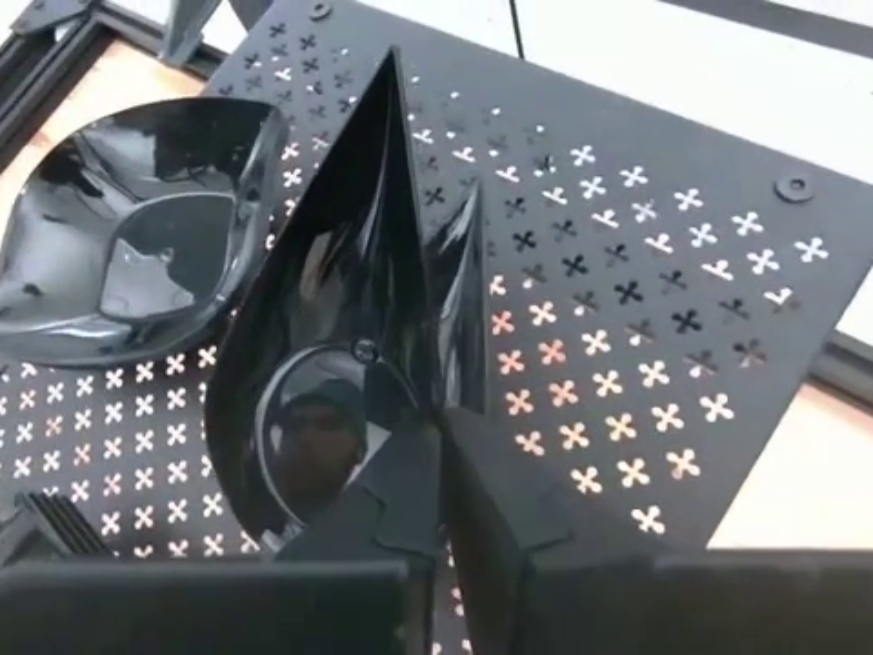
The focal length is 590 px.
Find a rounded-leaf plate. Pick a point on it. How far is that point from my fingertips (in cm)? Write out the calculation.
Where the fingertips would meet: at (444, 433), depth: about 10.9 cm
Rounded-leaf plate: at (128, 230), depth: about 19.2 cm
Forward = object depth - fingertip depth = 19.2 - 10.9 = 8.3 cm
Right of the fingertips: about -9.5 cm
Down from the fingertips: about -5.2 cm
Total distance = sqrt(forward^2 + right^2 + down^2) = sqrt(8.3^2 + (-9.5)^2 + (-5.2)^2) = 13.6 cm
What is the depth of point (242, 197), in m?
0.170
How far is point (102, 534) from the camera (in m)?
0.175
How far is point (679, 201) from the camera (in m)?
0.162
